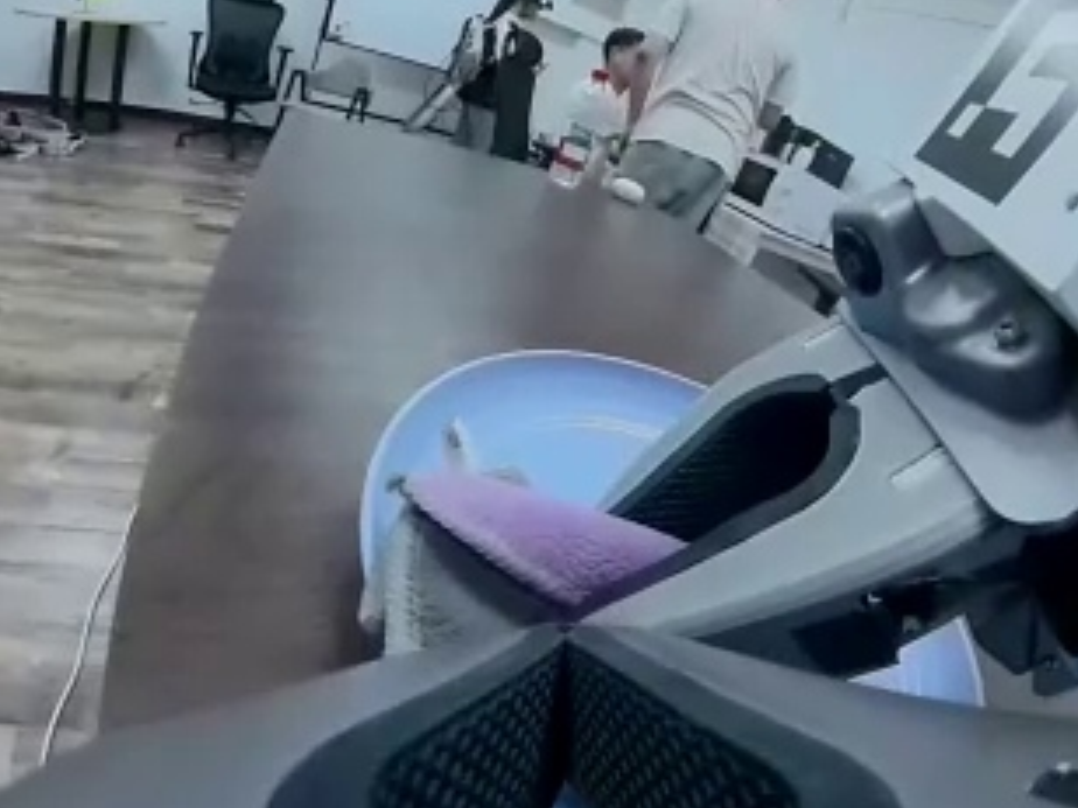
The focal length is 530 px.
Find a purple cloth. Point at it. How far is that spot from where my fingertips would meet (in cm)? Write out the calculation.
Where the fingertips would meet: pixel (586, 616), depth ≈ 11.0 cm
Purple cloth: pixel (565, 554), depth ≈ 12.5 cm
Ahead = object depth - fingertip depth = 12.5 - 11.0 = 1.5 cm
Right of the fingertips ≈ -0.4 cm
Down from the fingertips ≈ -0.9 cm
Distance = sqrt(ahead^2 + right^2 + down^2) = sqrt(1.5^2 + (-0.4)^2 + (-0.9)^2) = 1.8 cm
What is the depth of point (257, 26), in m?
3.09
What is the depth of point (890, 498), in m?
0.09
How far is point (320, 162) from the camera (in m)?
0.59
